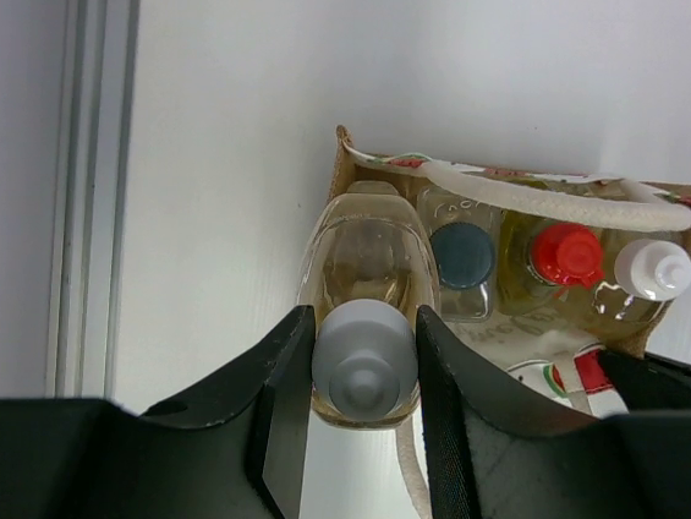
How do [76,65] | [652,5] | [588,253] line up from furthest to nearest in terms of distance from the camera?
[76,65] > [652,5] > [588,253]

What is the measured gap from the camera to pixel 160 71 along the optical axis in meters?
0.426

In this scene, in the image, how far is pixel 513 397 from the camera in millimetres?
78

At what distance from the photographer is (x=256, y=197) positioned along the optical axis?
1.402 ft

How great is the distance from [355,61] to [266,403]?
1.261 ft

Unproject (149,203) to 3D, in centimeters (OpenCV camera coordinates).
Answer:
(-17.7, -5.0, 43.6)

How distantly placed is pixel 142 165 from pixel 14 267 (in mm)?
148

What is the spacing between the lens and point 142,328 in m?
0.446

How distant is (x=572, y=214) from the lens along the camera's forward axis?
0.533 feet

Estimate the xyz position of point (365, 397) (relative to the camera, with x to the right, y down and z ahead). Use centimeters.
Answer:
(0.5, 3.7, 12.8)

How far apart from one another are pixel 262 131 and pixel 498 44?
0.710ft

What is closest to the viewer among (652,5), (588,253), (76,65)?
(588,253)

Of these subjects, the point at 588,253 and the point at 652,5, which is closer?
the point at 588,253

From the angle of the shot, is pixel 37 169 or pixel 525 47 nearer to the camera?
pixel 525 47

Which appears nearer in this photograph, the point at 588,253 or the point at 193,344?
the point at 588,253

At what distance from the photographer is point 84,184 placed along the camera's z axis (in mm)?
451

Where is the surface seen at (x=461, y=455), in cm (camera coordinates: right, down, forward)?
(1.7, 2.9, 7.1)

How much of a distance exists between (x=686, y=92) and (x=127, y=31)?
0.492 m

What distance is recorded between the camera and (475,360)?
98mm

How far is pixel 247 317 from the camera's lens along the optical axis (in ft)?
1.431

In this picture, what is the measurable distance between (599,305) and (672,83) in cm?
25.1

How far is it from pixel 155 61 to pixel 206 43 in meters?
0.048

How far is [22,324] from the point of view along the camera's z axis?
454mm
